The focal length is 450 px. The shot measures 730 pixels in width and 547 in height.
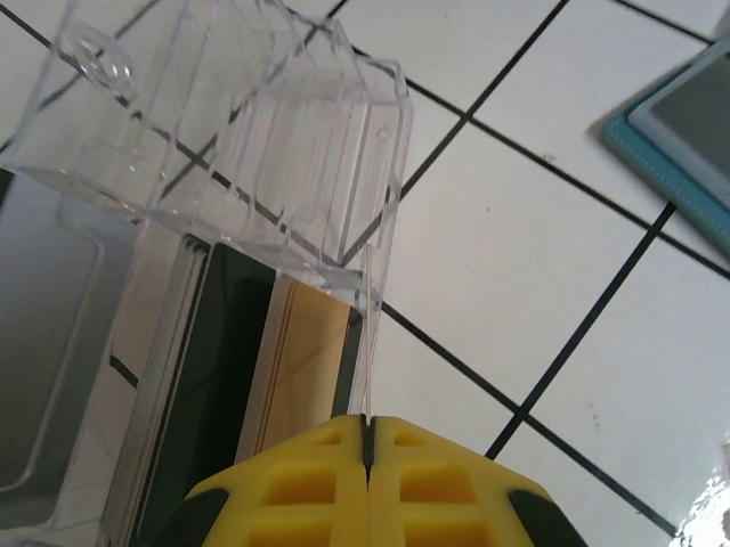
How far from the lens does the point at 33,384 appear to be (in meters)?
0.123

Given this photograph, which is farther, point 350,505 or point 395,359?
point 395,359

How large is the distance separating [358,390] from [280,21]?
208mm

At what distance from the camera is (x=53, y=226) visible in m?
0.129

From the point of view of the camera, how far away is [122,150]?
24.3 cm

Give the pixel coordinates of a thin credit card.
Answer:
(367, 343)

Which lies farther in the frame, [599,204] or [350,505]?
[599,204]

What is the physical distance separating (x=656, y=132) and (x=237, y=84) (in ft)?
0.680

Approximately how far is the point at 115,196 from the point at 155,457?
163mm

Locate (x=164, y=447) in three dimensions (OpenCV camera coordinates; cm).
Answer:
(-5.6, 4.8, 12.6)

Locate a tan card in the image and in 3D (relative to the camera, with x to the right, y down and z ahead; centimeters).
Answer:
(309, 354), at (-1.9, 2.8, 16.0)

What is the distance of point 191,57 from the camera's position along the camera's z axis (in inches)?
10.03

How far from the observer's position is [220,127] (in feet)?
0.783

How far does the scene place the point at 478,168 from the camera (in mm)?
214

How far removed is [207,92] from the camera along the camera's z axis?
9.70 inches

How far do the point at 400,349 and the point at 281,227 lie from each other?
3.20 inches

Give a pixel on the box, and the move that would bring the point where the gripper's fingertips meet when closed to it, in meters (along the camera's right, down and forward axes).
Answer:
[229,127], offset (-0.072, -0.113, 0.144)

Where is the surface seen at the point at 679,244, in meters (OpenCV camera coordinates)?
(0.137, -0.014, 0.193)

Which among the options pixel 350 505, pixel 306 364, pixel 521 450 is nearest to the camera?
pixel 350 505

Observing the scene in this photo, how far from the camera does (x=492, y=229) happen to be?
20.5 centimetres
